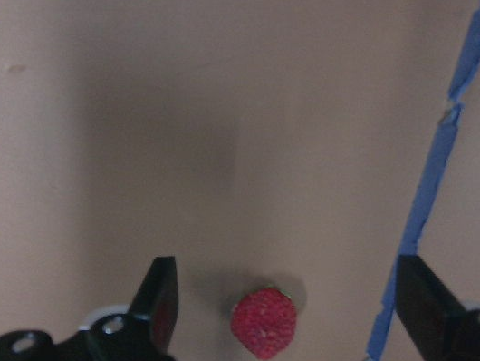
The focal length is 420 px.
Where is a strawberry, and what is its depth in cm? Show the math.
Pixel: (263, 323)
Edge pixels: (243, 344), (289, 298)
Apparent span = √((289 − 243)² + (344 − 298)²) = 65 px
Physical span ≈ 3.1 cm
Depth = focal length × physical span / apparent span = 420 × 3.1 / 65 = 20.0 cm
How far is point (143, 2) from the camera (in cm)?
16.8
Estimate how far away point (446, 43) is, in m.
0.174
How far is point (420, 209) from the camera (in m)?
0.201
